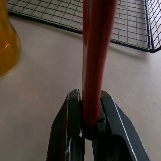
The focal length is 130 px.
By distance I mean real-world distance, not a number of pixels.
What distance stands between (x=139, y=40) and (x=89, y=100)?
0.166m

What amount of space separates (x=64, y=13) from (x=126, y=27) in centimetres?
9.3

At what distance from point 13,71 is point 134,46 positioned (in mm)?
152

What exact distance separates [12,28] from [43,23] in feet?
0.136

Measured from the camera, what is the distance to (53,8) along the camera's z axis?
0.189 metres

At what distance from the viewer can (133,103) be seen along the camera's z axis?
0.461 feet

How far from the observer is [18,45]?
13.9cm

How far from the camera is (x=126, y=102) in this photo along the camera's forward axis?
5.48 inches

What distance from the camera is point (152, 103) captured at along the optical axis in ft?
0.477

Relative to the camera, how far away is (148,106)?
0.468 ft

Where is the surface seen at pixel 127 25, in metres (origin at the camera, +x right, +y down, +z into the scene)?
(0.070, -0.083, 0.202)

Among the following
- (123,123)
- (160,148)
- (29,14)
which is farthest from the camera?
(29,14)

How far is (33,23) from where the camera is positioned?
0.548 ft

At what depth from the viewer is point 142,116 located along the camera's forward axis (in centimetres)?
13.5

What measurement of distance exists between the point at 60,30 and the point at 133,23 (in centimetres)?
11.5

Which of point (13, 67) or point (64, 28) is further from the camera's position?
point (64, 28)

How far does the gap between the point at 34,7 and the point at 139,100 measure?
18.1 centimetres

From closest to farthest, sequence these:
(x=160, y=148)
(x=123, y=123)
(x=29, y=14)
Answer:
(x=123, y=123) < (x=160, y=148) < (x=29, y=14)

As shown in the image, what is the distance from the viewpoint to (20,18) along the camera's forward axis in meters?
0.167

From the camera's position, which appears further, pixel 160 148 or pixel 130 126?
pixel 160 148

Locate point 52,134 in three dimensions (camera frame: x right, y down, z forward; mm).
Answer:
(-12, 24, 58)

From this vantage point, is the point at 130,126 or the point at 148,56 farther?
the point at 148,56

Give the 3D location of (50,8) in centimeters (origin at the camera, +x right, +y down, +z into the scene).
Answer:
(-4.3, -10.5, 18.8)
